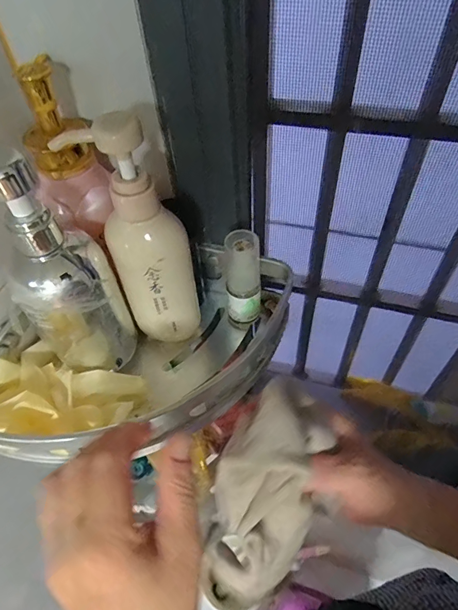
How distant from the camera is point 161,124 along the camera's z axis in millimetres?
307

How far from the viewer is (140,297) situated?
0.340m

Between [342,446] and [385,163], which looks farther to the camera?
[385,163]

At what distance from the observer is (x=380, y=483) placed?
272mm

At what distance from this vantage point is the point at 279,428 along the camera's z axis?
0.783 feet

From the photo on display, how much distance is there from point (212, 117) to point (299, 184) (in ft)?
1.282

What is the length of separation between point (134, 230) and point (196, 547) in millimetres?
206

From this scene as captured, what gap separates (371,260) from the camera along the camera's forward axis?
0.740m

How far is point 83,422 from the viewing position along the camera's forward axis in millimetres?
325

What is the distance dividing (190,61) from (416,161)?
0.437 meters

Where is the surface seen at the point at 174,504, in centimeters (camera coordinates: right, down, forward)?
(-2.9, 10.5, 21.7)

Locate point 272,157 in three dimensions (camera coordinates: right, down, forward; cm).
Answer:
(6.6, -22.6, 63.3)

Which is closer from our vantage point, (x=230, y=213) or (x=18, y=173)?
(x=18, y=173)

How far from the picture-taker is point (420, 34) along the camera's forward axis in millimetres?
441

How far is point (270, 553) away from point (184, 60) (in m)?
0.328

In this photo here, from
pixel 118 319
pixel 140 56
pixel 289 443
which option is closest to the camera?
pixel 289 443

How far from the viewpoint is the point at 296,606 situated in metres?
1.096

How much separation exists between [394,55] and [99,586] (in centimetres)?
57.1

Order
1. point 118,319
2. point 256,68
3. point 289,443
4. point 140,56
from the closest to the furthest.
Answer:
point 289,443, point 140,56, point 118,319, point 256,68

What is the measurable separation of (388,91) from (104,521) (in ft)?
1.814

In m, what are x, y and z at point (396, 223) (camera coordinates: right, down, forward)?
(0.278, -0.135, 0.687)

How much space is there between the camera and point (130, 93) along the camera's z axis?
0.293 meters

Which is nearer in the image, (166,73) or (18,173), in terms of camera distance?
(18,173)
